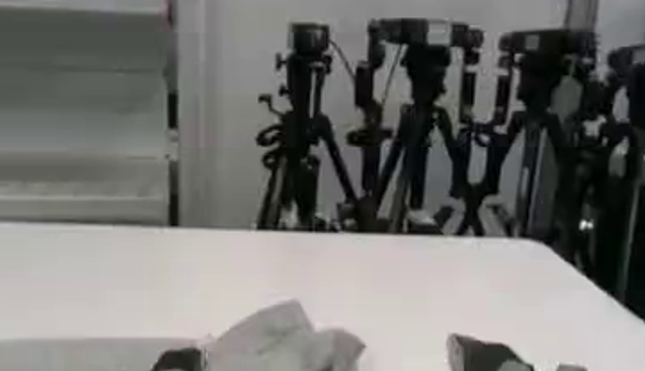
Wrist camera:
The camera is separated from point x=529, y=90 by 4.4 ft.
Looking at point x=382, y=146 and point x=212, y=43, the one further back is point x=212, y=43.
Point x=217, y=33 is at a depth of 5.2 ft.
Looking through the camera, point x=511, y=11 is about 5.7 ft away.
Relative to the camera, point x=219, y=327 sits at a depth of 1.5 ft.
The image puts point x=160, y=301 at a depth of 1.7 ft.
